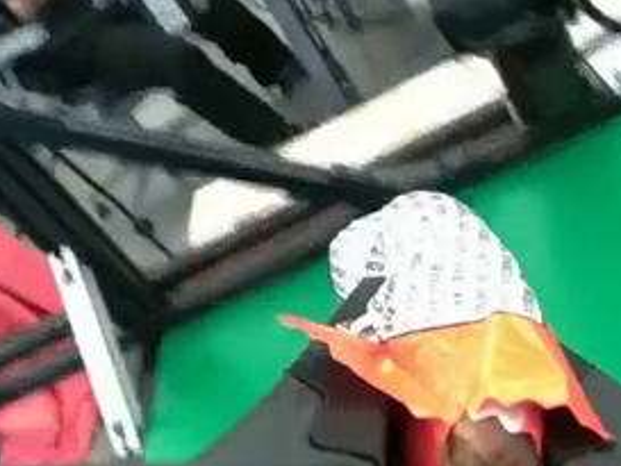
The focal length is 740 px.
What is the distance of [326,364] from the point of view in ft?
0.251

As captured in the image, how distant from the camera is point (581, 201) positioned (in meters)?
0.464

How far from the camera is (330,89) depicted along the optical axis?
197.4 centimetres

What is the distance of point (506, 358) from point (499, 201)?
0.448 meters

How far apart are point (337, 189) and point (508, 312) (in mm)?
465

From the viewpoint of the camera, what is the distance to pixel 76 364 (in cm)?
63.6

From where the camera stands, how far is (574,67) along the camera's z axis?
0.492m

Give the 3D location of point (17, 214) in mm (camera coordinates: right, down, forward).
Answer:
(-209, -14, 537)

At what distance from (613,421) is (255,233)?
556 mm

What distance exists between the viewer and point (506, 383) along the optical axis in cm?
6.9

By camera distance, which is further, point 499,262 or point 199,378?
point 199,378

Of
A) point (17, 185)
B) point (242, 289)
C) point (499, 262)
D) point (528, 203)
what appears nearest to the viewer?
point (499, 262)

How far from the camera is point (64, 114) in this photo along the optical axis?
50.6 cm

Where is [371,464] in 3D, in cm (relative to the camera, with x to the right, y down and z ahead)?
(0.5, 1.7, 5.6)

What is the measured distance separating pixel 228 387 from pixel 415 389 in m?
0.462

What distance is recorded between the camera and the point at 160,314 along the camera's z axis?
603 millimetres

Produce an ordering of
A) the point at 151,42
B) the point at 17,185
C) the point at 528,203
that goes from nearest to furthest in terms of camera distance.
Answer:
1. the point at 528,203
2. the point at 17,185
3. the point at 151,42

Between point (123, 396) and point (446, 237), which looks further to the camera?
point (123, 396)

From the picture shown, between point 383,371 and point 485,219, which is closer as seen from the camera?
point 383,371

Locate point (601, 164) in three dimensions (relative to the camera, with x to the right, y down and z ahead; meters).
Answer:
(0.193, -0.045, 0.477)

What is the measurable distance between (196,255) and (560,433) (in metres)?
0.582

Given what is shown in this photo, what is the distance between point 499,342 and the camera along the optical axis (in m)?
0.076

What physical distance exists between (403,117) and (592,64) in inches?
7.02
